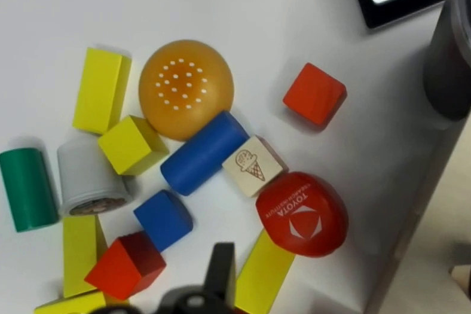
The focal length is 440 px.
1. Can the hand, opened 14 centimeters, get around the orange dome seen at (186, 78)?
yes
